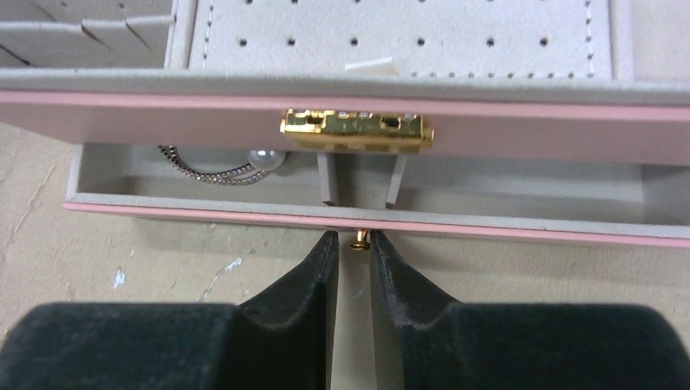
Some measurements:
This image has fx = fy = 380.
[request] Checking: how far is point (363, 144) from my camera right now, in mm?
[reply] 97 mm
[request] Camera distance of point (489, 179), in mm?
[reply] 145 mm
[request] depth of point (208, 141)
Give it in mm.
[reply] 120 mm
